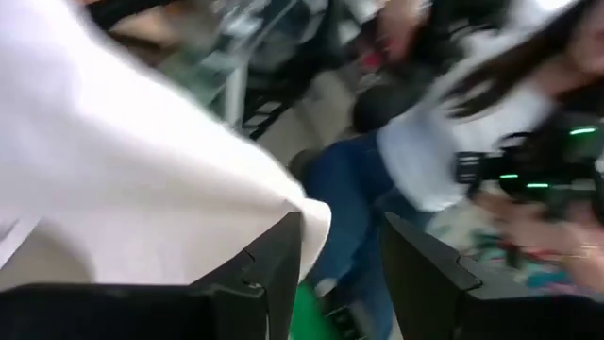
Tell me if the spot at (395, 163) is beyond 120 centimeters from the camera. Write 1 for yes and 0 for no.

0

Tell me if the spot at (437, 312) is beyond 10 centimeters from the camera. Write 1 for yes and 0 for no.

0

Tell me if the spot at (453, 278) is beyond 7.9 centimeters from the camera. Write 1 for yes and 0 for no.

0

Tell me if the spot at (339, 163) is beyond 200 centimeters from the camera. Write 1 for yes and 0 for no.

0

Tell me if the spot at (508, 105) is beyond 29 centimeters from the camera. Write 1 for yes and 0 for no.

1

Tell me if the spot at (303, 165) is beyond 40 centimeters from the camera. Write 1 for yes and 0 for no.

1

